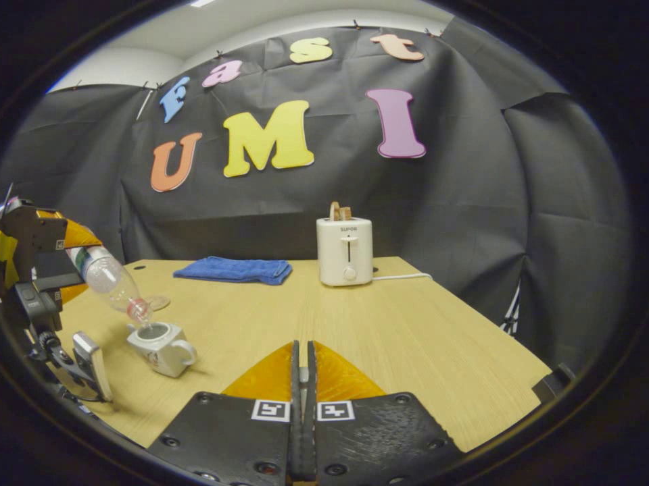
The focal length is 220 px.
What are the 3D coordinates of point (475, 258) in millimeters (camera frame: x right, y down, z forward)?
(488, 50, 573)

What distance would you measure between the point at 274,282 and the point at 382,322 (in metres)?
0.30

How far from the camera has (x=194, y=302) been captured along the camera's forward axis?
1.260 ft

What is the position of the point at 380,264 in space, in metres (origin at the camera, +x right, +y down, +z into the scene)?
(0.171, 0.075, 0.646)

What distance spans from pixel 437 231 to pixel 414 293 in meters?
0.32

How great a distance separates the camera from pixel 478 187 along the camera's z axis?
538 mm

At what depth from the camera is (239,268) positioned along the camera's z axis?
1.957 feet

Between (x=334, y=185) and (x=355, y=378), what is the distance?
644 millimetres

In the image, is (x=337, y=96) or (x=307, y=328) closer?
(x=307, y=328)

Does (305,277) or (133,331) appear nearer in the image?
(133,331)

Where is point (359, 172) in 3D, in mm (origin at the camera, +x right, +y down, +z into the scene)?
(113, -249, 639)

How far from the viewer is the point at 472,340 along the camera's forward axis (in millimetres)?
219

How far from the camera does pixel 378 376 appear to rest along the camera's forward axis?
0.603 feet

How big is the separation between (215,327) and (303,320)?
0.484 ft

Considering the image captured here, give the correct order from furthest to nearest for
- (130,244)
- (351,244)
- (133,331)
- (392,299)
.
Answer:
(130,244)
(351,244)
(392,299)
(133,331)

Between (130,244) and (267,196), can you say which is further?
(130,244)

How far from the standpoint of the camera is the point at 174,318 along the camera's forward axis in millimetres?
304

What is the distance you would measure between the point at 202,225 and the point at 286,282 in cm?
48.3

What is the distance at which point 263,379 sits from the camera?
0.279 ft

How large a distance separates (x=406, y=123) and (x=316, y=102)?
0.33 m

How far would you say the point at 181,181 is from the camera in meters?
0.76

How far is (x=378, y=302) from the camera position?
39.0 centimetres

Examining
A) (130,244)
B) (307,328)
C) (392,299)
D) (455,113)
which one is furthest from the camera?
(130,244)
